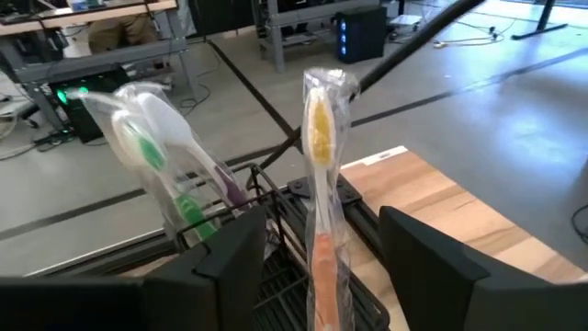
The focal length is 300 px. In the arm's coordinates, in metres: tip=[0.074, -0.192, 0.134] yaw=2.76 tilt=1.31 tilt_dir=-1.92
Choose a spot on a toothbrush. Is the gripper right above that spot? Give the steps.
Toothbrush: pixel (319, 143)
Where the gripper would land: (331, 298)
Gap right in the picture: about 0.002 m
Gap up in the picture: about 0.021 m
Picture right, in the arm's axes = (cos(yaw), sin(yaw)) = (cos(2.76), sin(2.76)) = (-0.928, 0.372)
Picture up, in the arm's axes = (-sin(yaw), cos(yaw)) = (-0.372, -0.928)
Move = gap right * picture right + gap up * picture up = 0.002 * (-0.928, 0.372) + 0.021 * (-0.372, -0.928) = (-0.010, -0.019) m
Target = tip + move = (0.074, -0.192) + (-0.010, -0.019) = (0.064, -0.211) m
Length of the move = sqrt((-0.010)^2 + (-0.019)^2) = 0.021 m
Lined up (within 0.02 m)? 0.021 >= 0.02, so no
